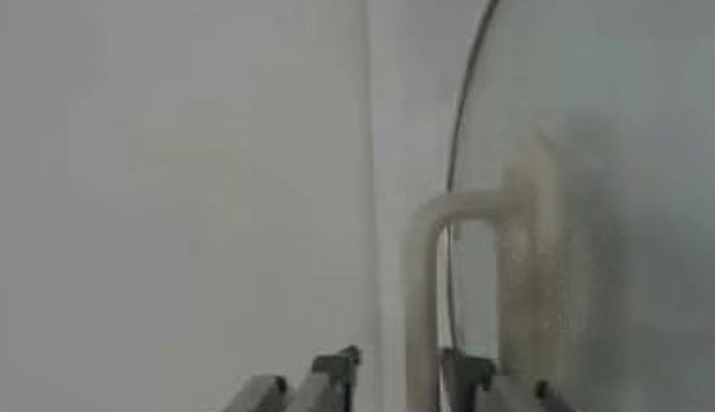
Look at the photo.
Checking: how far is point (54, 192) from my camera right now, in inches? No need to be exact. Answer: 20 in.
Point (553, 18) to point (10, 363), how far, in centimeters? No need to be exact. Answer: 47 cm.
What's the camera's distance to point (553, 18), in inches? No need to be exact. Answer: 9 in.
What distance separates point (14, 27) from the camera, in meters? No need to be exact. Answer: 0.49 m.
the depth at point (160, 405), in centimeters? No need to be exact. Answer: 51 cm.
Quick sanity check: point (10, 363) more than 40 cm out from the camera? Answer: Yes.
